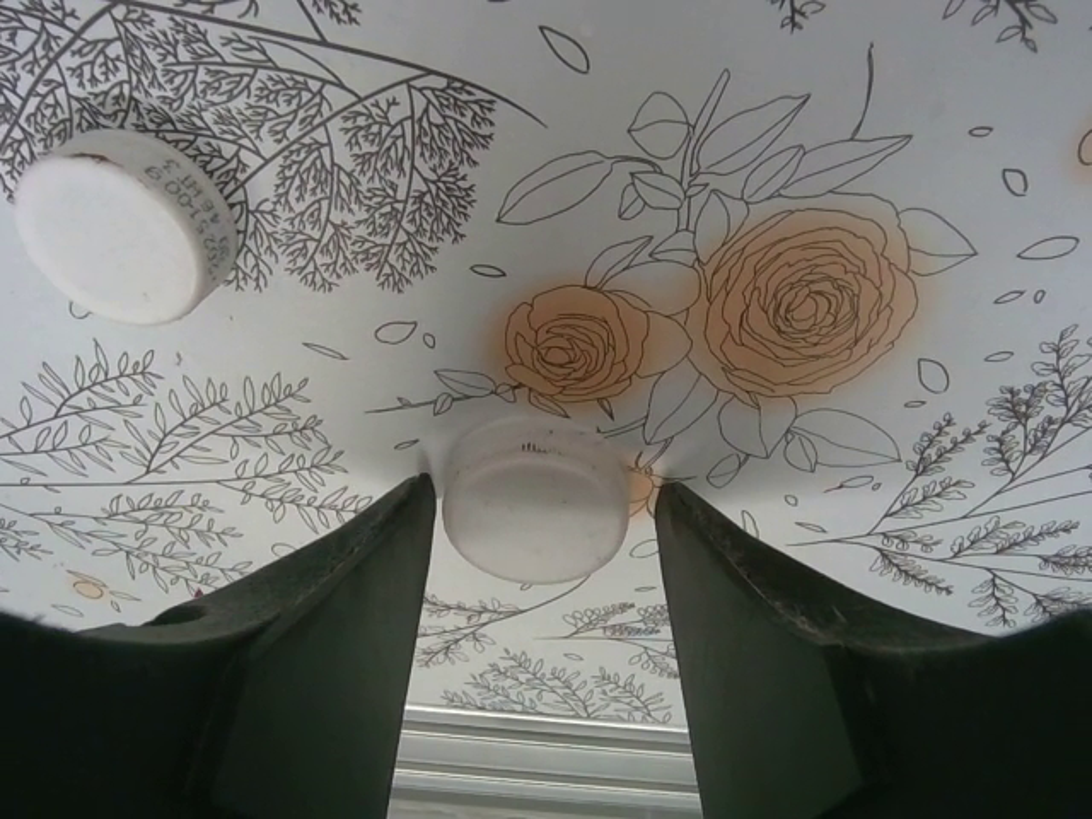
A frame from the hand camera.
I'm about to grab the white bottle cap. How wide is it?

About 4.0 cm

Say the depth of the white bottle cap.

About 13.9 cm

